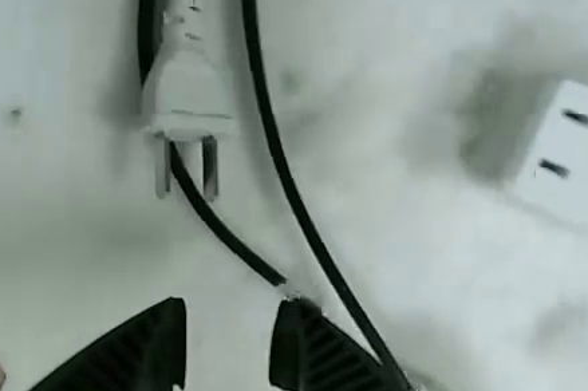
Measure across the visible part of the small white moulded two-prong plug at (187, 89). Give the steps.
Real size ≈ 2.1 cm
Edge pixels: (143, 89), (227, 89)
Size in the image = 227 - 143 = 84 px
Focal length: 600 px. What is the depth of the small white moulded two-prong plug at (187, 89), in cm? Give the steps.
Distance from the camera = focal length * real size / size in the image = 600 * 2.1 / 84 = 15.0 cm
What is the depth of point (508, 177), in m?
0.151
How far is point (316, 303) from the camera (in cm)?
16.6
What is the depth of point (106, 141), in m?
0.161
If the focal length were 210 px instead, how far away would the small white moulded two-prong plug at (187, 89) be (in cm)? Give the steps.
Distance from the camera = focal length * real size / size in the image = 210 * 2.1 / 84 = 5.2 cm
